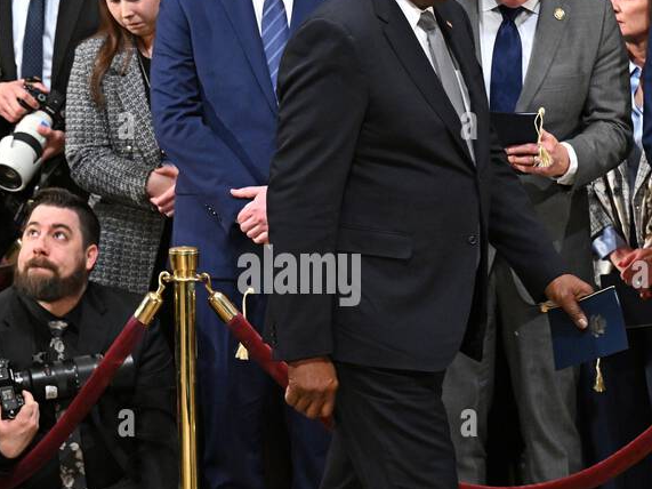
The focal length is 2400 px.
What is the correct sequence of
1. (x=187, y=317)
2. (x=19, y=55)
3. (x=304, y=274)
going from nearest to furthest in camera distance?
1. (x=304, y=274)
2. (x=187, y=317)
3. (x=19, y=55)

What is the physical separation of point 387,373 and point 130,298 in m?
1.81

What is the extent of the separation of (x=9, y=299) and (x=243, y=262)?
79 centimetres

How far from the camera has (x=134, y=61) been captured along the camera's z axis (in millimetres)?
7613

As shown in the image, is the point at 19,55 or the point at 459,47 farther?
the point at 19,55

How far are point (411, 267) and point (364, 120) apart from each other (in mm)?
380

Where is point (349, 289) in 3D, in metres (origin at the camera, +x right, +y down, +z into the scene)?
(0.06, 0.11, 5.86)

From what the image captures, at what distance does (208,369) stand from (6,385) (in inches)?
24.0

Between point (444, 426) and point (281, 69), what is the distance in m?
0.97

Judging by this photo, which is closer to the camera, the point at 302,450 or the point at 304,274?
the point at 304,274

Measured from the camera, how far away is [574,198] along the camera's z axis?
7.50m

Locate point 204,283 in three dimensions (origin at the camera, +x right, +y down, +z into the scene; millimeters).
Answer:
(-351, 114, 6958)

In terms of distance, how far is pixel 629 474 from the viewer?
7.76 m

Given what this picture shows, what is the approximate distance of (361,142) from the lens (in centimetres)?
591

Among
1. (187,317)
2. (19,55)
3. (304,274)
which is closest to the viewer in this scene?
(304,274)

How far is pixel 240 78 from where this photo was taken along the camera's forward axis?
7.16 metres

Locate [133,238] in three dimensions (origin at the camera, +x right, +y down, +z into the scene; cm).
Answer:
(-62, -2, 767)

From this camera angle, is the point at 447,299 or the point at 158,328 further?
the point at 158,328

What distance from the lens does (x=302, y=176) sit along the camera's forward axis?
229 inches

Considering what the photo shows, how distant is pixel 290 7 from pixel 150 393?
1239 mm

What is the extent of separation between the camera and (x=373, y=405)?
5890mm

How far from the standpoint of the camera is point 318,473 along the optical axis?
733cm

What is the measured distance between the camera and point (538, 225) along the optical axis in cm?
636
